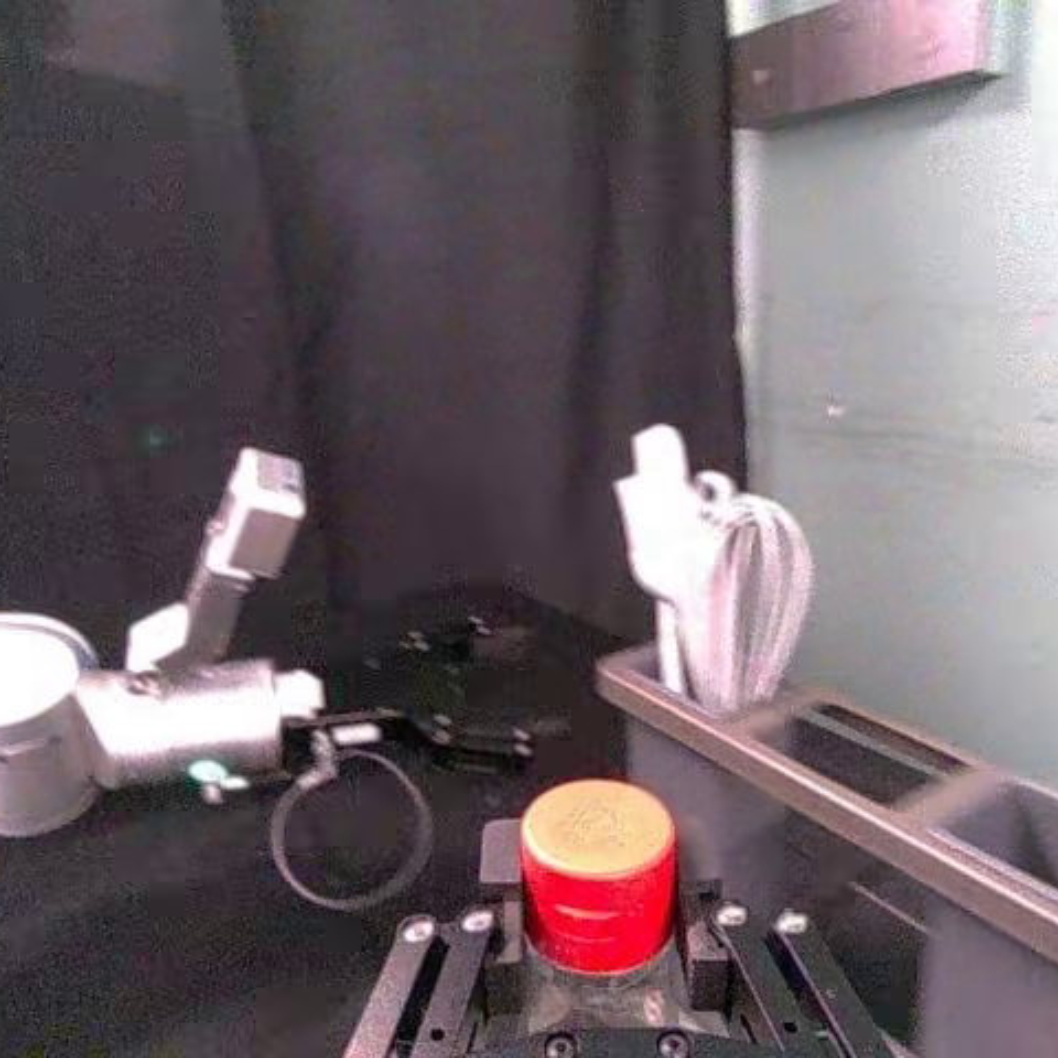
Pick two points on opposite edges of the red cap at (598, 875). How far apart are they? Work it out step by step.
Real size ≈ 2.9 cm
Edge pixels: (598, 781), (598, 970)
Size in pixels = 970 − 781 = 189 px
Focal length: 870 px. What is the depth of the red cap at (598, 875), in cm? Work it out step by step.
Depth = focal length × real size / size in pixels = 870 × 2.9 / 189 = 13.3 cm
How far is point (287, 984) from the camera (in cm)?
42.4
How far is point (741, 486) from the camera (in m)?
0.998
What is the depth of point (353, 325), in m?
0.848
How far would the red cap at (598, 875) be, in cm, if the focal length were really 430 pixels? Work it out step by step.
Depth = focal length × real size / size in pixels = 430 × 2.9 / 189 = 6.6 cm
